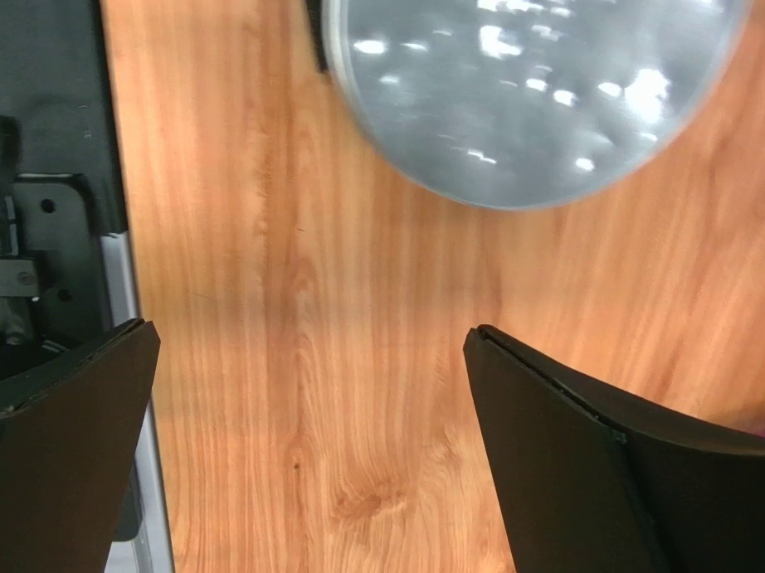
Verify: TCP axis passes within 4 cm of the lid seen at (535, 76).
no

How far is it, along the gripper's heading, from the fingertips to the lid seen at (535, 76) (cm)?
2

